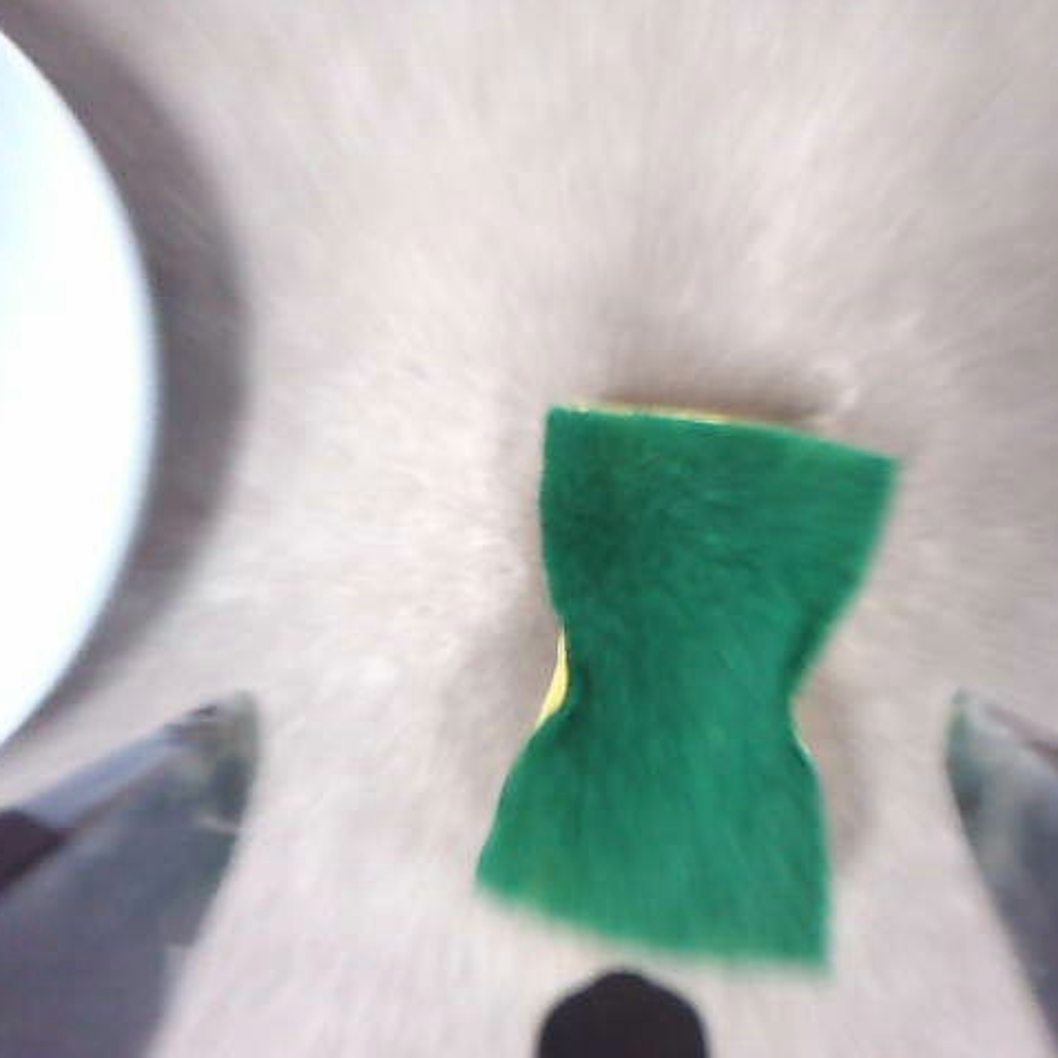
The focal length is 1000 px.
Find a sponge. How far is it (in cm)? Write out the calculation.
Position in the image: (709, 543)
Opposite edges: (646, 943), (721, 422)
Apparent size = √((721 − 646)² + (943 − 422)²) = 526 px
Real size ≈ 9.4 cm
Distance = focal length × real size ÷ apparent size = 1000 × 9.4 ÷ 526 = 17.9 cm
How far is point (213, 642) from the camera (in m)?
0.220
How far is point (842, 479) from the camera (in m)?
0.179
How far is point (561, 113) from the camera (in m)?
0.220
